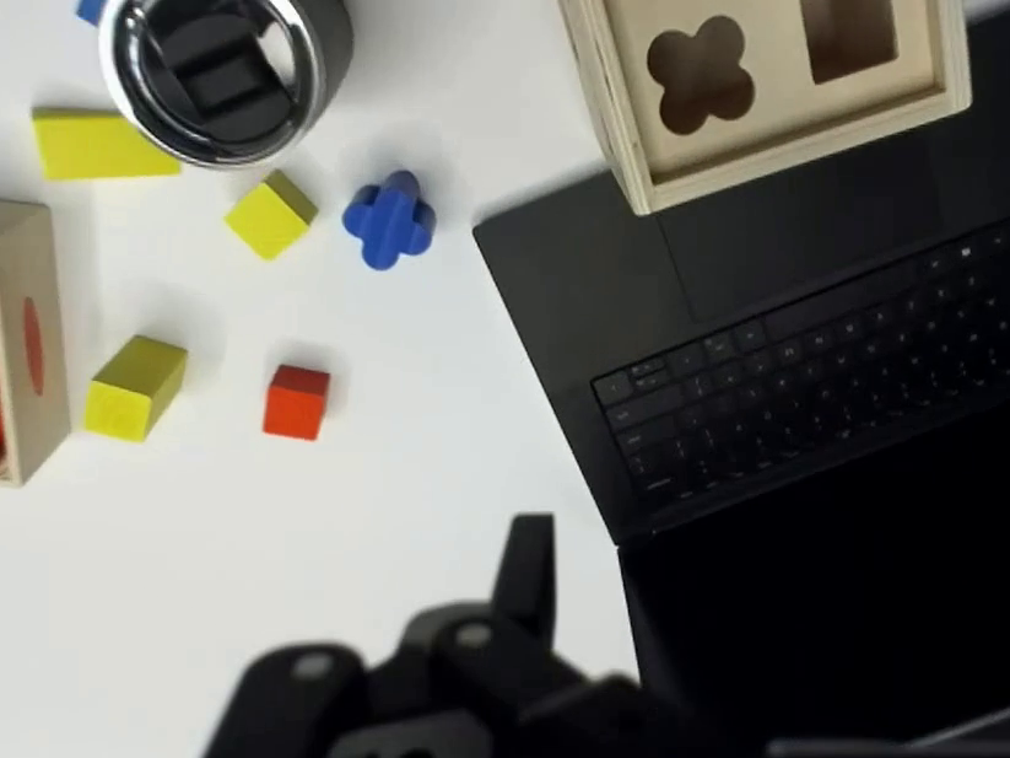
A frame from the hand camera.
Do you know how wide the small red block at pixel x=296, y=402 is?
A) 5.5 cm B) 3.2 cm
B) 3.2 cm
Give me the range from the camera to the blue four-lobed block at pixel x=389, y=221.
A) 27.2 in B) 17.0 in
B) 17.0 in
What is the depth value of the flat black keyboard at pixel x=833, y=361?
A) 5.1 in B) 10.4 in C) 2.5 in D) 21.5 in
D) 21.5 in
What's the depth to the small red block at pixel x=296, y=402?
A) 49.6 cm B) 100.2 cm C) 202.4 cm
A) 49.6 cm
